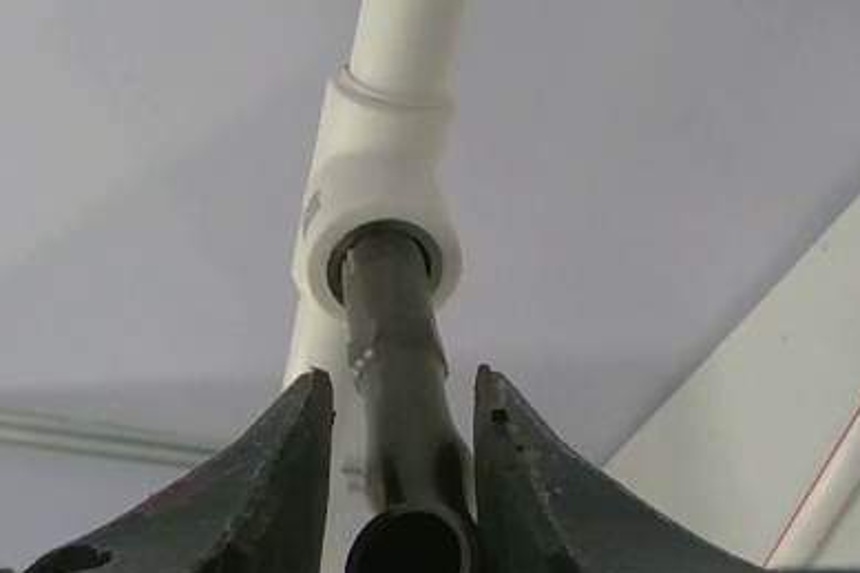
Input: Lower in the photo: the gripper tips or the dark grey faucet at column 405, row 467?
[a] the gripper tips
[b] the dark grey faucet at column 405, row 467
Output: [b] the dark grey faucet at column 405, row 467
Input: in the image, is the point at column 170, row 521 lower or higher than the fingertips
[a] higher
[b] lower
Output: [b] lower
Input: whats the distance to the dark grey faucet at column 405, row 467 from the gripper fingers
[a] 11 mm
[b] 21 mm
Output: [b] 21 mm
